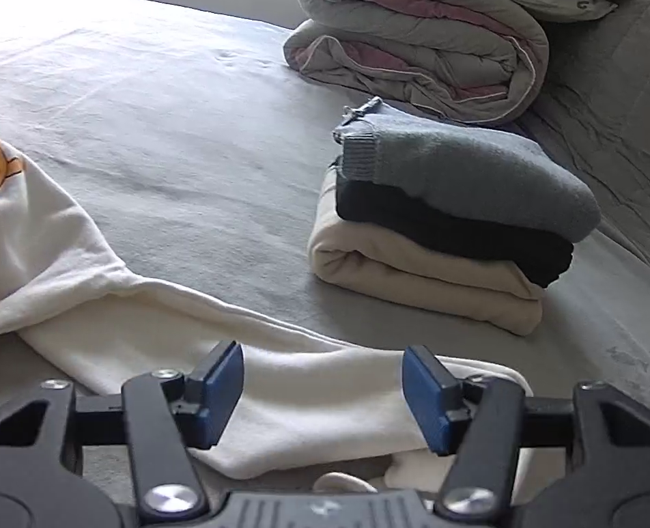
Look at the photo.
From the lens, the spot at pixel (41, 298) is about twenty-four centimetres away.
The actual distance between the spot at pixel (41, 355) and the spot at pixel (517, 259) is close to thirty-two centimetres.
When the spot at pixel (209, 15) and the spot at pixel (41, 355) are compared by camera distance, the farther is the spot at pixel (209, 15).
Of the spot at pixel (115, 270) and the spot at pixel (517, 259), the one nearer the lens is the spot at pixel (115, 270).
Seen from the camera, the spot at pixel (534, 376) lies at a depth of thirty-five centimetres.
